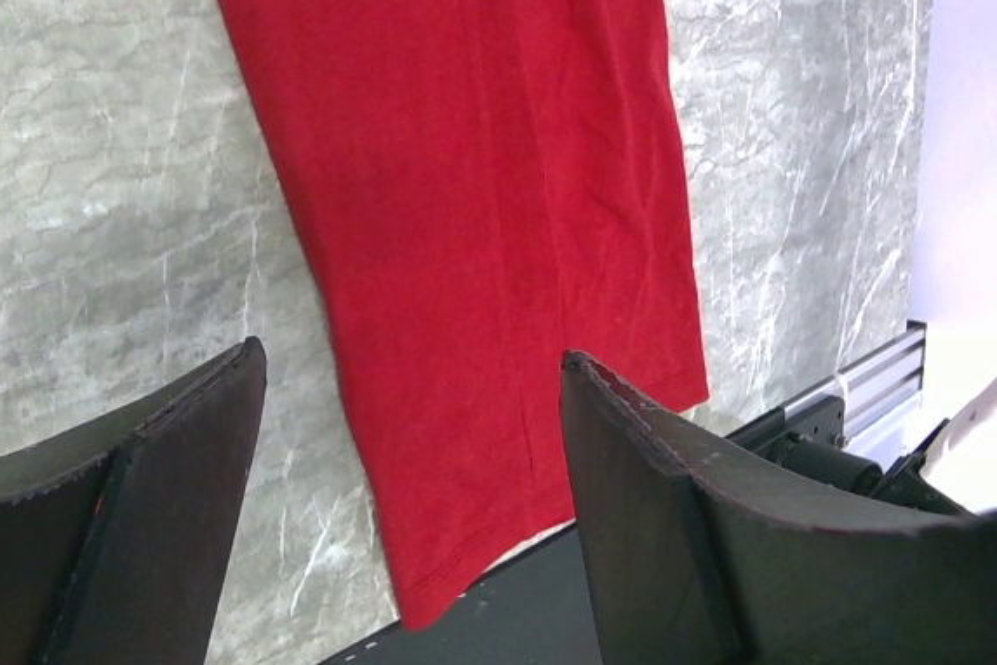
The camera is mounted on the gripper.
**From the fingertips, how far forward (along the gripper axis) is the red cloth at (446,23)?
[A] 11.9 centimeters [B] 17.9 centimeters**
B

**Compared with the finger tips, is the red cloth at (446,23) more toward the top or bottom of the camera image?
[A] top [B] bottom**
A

